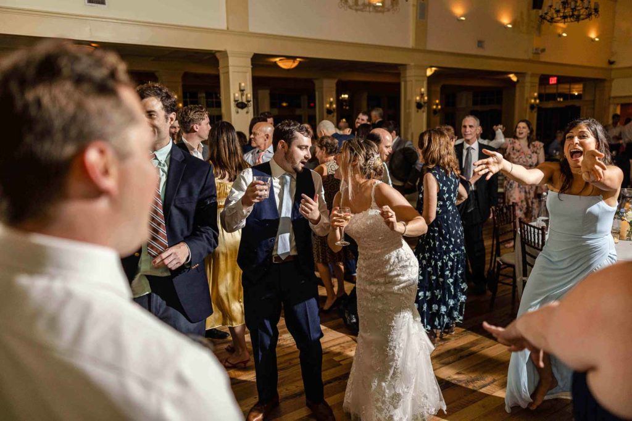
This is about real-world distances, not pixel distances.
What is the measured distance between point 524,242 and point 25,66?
12.3 feet

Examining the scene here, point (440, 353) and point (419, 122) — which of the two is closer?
point (440, 353)

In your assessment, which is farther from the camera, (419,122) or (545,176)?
(419,122)

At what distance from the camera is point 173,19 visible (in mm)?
7879

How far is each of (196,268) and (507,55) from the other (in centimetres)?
1310

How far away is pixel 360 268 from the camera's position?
2.73 metres

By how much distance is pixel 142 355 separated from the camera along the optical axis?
0.53 meters

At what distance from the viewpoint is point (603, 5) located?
593 inches

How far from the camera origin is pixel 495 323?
3988 millimetres

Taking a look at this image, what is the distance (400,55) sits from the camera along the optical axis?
10.7 meters

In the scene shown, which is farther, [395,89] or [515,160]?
[395,89]

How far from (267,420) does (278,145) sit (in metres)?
1.65

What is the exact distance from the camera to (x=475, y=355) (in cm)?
346

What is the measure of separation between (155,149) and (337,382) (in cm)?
202

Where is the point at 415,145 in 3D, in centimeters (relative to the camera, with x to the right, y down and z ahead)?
(261, -170, 1175)

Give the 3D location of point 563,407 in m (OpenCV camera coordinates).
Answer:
(1.53, 1.22, 2.78)

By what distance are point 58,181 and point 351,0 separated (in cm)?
1027

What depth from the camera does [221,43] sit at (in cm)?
839

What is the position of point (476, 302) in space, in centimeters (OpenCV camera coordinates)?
(162, 92, 452)

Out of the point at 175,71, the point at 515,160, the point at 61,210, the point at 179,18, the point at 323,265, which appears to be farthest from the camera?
the point at 175,71

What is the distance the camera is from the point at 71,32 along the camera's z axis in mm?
6938

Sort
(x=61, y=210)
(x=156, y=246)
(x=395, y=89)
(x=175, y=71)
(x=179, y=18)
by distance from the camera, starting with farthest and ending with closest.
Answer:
(x=395, y=89), (x=175, y=71), (x=179, y=18), (x=156, y=246), (x=61, y=210)

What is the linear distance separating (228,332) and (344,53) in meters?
7.52
